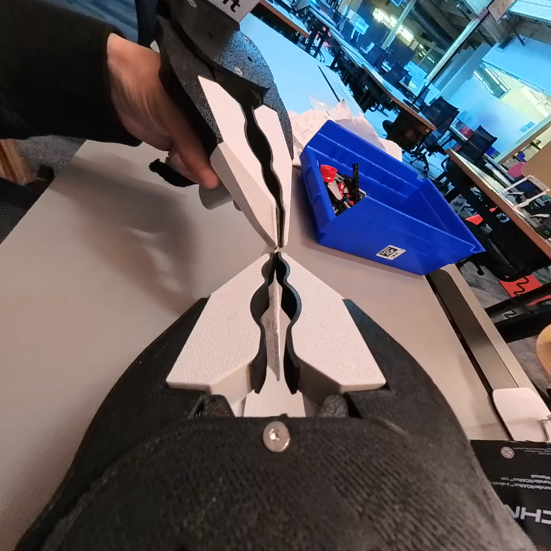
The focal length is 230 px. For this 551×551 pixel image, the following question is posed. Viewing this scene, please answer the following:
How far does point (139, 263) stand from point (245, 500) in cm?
21.2

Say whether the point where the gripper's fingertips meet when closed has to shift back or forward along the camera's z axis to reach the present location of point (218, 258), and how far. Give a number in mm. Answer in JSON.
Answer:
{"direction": "forward", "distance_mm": 102}

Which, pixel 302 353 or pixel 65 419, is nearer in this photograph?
pixel 302 353

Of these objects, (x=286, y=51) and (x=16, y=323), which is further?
(x=286, y=51)

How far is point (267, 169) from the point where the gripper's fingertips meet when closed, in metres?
0.054

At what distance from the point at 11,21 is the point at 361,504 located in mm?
289

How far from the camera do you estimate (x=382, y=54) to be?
444.6cm

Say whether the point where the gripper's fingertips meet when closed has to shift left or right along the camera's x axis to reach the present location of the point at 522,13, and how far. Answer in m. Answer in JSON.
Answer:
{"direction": "right", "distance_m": 4.722}

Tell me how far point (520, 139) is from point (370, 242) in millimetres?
7199

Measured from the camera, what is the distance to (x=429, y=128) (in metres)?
2.923

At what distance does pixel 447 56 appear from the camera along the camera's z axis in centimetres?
480.8

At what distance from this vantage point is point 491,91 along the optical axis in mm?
4915

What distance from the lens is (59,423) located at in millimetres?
135

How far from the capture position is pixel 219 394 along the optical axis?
0.060m

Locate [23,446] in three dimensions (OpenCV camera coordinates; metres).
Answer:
(-0.136, 0.093, 0.125)

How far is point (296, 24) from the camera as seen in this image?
1.979m

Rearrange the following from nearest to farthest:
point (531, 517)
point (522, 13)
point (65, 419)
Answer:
point (65, 419), point (531, 517), point (522, 13)

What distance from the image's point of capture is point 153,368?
67 mm

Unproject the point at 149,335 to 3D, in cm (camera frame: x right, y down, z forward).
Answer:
(-9.9, 4.8, 18.2)

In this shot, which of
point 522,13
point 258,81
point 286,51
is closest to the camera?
point 258,81

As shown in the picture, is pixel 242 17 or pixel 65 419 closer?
pixel 65 419

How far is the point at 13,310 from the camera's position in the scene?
15.3cm

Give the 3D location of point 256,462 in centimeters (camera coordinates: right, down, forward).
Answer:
(-0.4, 3.7, 4.6)

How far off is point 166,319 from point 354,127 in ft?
1.431

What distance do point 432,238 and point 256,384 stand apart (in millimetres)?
383

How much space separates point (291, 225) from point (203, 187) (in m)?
0.201

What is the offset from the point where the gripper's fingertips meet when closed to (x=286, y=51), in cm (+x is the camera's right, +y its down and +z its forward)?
(5.1, -98.9, 88.1)
